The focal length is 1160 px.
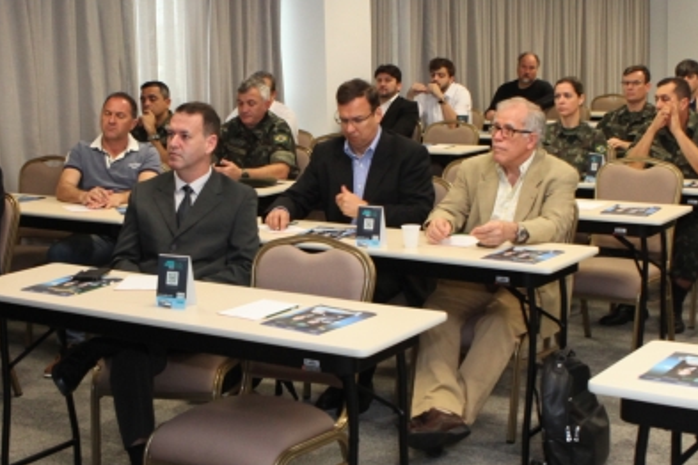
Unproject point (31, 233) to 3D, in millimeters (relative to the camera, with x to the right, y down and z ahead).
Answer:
(-1763, 4, 6327)

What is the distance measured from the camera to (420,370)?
14.5 feet

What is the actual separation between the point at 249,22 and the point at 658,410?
23.0ft

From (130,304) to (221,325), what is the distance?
404mm

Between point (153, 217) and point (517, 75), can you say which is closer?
point (153, 217)

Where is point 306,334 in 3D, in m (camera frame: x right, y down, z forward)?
(-0.11, 0.26, 2.98)

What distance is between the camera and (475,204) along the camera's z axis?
4816 mm

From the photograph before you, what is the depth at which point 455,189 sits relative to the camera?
4.85 metres

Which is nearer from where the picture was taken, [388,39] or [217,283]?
[217,283]

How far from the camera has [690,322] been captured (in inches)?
248

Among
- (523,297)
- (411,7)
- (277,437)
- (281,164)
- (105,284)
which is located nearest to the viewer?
(277,437)

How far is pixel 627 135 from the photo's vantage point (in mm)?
7429

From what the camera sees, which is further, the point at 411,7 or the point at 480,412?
the point at 411,7

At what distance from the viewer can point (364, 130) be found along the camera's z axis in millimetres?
5158

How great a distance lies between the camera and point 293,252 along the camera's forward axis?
147 inches

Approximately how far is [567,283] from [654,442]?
2.23 feet

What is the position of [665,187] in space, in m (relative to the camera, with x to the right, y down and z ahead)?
(1.52, -0.22, 5.70)

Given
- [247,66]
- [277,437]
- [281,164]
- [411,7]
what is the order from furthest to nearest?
[411,7], [247,66], [281,164], [277,437]

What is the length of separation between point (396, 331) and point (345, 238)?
164cm

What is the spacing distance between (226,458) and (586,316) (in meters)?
3.42

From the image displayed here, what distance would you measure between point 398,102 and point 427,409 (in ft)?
15.7

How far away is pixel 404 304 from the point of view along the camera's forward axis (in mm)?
4810

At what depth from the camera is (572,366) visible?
13.0 feet
